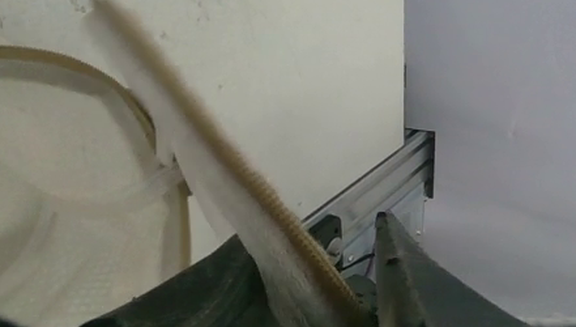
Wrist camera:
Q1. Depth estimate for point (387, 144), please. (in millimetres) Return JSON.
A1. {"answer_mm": 619}

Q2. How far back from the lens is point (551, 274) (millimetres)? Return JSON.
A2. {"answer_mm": 658}

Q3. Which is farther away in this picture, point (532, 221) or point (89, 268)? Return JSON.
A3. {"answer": "point (532, 221)"}

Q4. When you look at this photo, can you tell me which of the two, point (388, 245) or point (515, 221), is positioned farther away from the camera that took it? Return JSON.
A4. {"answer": "point (515, 221)"}

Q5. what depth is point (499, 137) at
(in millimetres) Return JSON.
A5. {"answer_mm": 631}

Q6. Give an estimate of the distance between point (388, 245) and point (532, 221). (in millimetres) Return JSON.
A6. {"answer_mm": 602}

